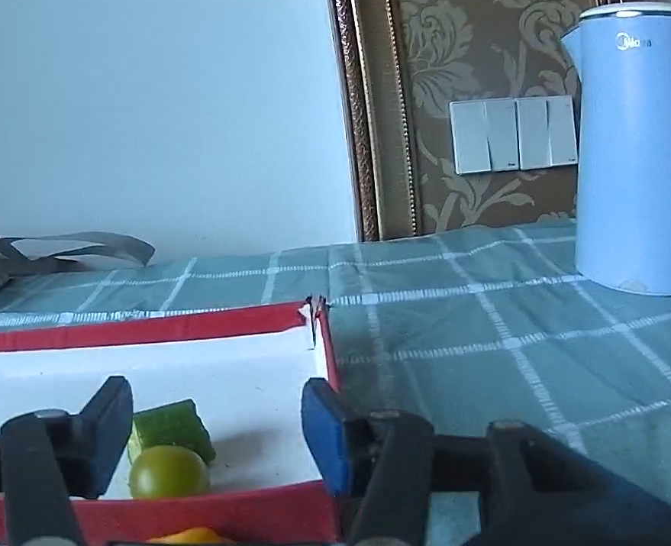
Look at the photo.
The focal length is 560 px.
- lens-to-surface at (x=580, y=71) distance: 45.2 centimetres
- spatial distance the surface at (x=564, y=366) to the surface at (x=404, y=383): 10.2 centimetres
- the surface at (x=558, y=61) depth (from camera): 65.9 centimetres
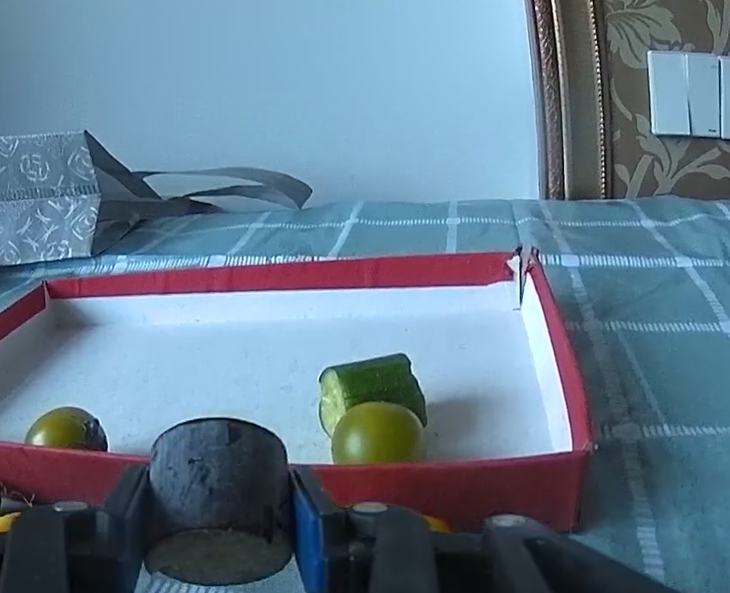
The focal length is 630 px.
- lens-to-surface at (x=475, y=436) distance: 26.0 centimetres
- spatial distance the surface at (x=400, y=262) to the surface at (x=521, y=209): 24.9 centimetres
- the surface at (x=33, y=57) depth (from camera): 76.3 centimetres
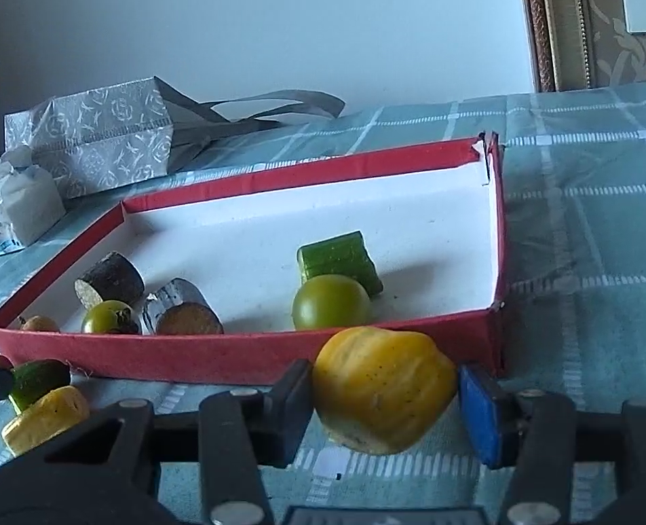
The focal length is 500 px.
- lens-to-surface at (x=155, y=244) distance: 39.5 centimetres
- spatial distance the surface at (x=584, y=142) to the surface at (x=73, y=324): 40.7 centimetres
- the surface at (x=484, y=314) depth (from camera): 16.9 centimetres
